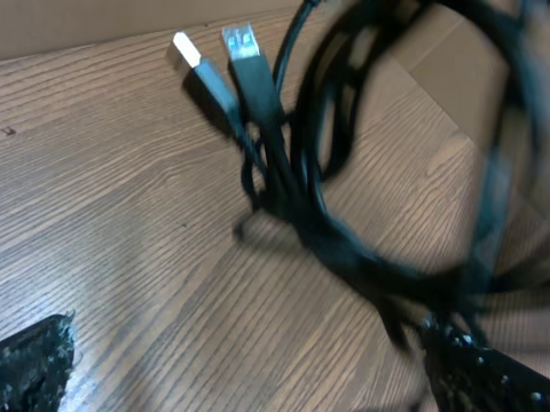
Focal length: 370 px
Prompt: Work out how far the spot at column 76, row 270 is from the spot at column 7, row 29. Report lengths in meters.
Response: 0.218m

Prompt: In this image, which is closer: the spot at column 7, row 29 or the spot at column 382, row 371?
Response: the spot at column 7, row 29

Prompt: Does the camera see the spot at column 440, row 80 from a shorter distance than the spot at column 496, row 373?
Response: nope

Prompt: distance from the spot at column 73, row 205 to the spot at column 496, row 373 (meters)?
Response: 0.300m

